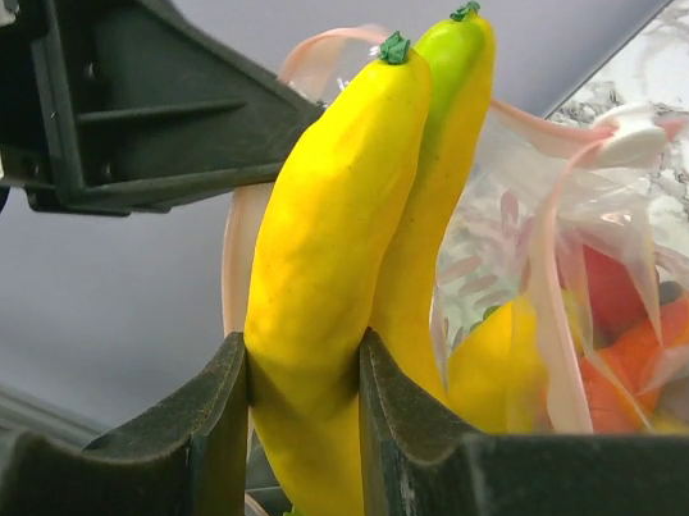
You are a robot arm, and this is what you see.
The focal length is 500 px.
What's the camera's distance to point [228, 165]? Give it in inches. approximately 6.0 in
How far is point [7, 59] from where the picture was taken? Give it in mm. approximately 143 mm
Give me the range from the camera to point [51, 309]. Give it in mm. approximately 551 mm
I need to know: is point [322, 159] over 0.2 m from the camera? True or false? false
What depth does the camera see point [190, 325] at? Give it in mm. approximately 618 mm
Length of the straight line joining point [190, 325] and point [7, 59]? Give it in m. approximately 0.505 m
